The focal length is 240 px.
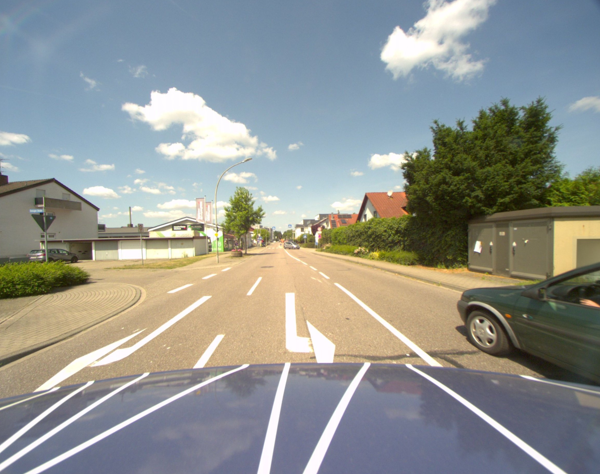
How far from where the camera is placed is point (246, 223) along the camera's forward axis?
27725 mm

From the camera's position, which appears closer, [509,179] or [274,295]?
[274,295]

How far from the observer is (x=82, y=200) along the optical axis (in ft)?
108

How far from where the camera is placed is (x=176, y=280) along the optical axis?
35.7ft

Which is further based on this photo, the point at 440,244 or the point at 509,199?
the point at 440,244

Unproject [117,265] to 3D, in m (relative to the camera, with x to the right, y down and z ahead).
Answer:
(-16.15, 2.51, 19.89)

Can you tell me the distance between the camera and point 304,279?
10.1 metres

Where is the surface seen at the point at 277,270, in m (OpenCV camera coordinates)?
(-1.32, 1.94, 13.56)

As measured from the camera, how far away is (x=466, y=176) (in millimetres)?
8995

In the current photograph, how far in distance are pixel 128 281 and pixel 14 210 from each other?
1145 inches

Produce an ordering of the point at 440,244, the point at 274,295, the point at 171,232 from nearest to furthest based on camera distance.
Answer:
1. the point at 274,295
2. the point at 440,244
3. the point at 171,232

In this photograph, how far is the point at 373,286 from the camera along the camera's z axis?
28.3 feet

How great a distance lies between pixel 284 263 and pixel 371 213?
19.7 meters

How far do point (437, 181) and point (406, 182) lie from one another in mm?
2889

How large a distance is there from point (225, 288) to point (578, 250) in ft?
35.5

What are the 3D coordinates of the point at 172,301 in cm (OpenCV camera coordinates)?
(-383, 195, 682)

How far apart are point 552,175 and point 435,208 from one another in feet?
12.0

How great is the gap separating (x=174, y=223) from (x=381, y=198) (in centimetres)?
3330

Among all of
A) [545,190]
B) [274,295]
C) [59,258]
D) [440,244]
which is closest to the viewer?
[274,295]

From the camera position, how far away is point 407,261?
12858mm

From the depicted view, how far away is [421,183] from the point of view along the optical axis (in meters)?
10.6

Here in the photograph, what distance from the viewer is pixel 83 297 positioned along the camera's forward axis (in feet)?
24.8
